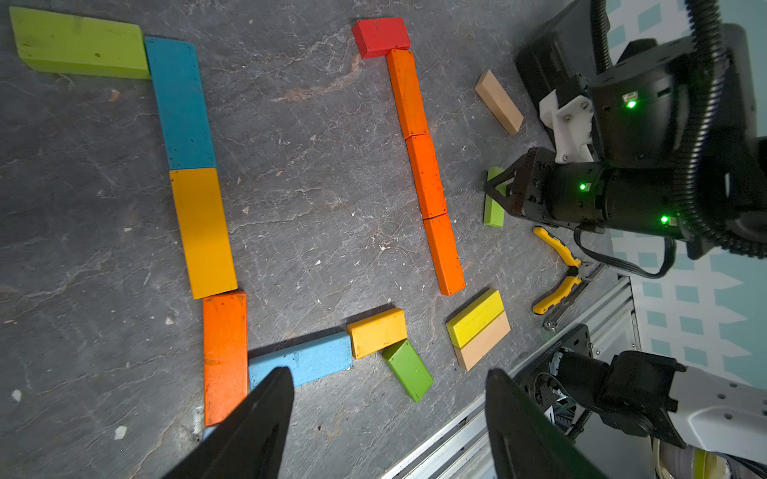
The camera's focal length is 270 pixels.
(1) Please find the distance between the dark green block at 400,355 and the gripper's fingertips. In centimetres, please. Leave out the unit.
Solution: 19.5
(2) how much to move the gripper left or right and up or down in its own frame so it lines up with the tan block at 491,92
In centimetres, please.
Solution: right 14.6, then up 8.3
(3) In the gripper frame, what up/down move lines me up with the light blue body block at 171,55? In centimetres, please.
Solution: up 10.8
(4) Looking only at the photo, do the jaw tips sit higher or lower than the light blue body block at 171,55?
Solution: lower
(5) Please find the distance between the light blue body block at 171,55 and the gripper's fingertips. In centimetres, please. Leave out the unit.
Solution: 25.5
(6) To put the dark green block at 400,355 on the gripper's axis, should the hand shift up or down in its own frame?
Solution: down
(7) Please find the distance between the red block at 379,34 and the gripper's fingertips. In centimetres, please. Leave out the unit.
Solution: 31.3
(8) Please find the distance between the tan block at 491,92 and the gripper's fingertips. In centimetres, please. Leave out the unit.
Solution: 39.0
